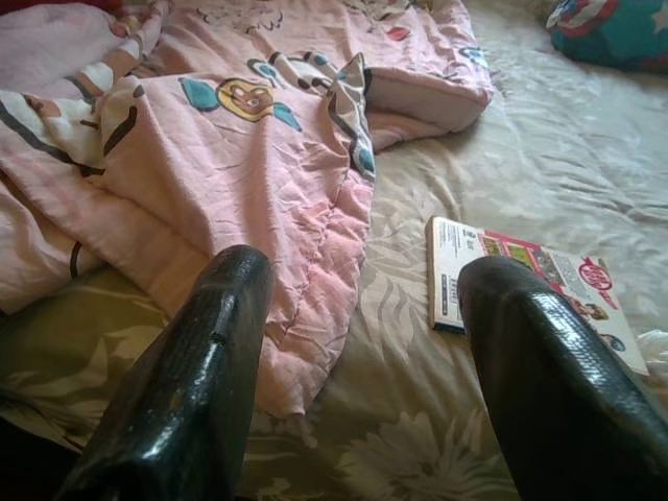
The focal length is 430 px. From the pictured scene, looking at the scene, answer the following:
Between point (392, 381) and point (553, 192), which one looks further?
point (553, 192)

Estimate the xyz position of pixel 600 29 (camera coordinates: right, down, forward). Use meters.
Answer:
(0.688, -0.576, 1.079)

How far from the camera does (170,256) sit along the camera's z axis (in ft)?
1.177

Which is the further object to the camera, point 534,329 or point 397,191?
point 397,191

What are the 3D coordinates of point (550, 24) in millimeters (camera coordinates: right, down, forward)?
(613, -648, 1186)

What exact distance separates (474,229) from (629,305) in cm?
19.6

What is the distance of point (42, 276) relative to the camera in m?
0.327

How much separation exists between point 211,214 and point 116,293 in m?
0.105

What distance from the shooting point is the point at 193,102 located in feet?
1.435

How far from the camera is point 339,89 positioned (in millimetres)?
547

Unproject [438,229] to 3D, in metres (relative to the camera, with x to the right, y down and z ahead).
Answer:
(0.118, -0.026, 0.482)

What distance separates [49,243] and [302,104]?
1.124 feet

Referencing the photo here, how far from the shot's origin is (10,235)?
1.071 feet

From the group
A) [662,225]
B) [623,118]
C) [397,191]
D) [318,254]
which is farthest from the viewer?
[623,118]

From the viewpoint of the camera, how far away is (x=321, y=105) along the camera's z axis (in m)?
0.567

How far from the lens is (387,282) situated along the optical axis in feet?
1.382

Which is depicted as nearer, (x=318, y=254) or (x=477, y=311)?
(x=477, y=311)

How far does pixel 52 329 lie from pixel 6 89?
248mm

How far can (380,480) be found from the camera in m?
0.404

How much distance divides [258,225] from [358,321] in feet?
0.415

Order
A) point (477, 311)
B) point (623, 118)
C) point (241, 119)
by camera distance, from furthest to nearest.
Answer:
point (623, 118) → point (241, 119) → point (477, 311)

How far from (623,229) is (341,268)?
17.82 inches

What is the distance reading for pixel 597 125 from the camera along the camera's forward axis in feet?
2.773
